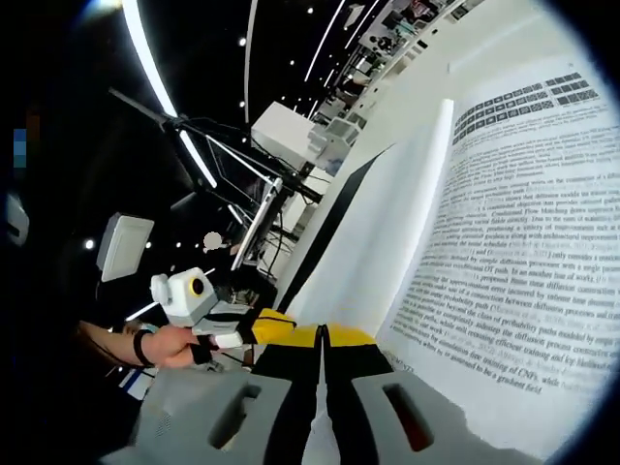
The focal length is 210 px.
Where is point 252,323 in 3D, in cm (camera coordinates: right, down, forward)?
(-8.1, 10.6, 22.6)

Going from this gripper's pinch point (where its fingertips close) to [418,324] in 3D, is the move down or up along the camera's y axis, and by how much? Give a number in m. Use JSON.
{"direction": "up", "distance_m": 0.023}

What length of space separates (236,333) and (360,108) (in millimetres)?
2969

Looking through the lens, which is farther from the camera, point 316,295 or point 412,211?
point 316,295

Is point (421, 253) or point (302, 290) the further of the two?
point (302, 290)

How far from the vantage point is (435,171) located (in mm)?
122

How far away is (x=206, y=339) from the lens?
0.207 m

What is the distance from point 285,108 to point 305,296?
5.132 metres

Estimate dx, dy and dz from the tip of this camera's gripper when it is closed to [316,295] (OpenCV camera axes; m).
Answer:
(-0.007, 0.004, 0.094)

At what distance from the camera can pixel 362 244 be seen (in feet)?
0.601

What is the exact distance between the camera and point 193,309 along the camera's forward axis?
8.31 inches

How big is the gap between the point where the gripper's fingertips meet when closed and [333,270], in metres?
0.094

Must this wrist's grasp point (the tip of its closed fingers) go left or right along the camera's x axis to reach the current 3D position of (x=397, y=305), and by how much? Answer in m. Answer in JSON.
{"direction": "right", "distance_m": 0.037}

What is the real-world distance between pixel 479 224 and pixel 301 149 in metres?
4.442

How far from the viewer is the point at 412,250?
0.362 ft

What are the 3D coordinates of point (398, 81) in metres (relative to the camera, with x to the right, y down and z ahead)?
(0.298, -0.577, 0.558)

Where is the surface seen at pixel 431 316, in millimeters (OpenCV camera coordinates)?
(48, 34, 73)

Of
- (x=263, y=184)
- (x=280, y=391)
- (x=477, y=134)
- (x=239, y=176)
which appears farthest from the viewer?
(x=239, y=176)

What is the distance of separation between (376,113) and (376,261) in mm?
642

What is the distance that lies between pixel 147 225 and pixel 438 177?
349.6 centimetres

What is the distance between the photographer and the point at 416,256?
104 millimetres

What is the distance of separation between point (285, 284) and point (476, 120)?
41.0 cm

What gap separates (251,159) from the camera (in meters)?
0.483

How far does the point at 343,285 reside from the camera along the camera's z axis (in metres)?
0.173

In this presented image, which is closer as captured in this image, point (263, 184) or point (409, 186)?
point (409, 186)

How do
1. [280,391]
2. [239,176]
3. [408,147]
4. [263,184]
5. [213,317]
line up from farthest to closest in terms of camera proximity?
[239,176], [263,184], [213,317], [408,147], [280,391]

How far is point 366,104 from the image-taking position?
88.84 inches
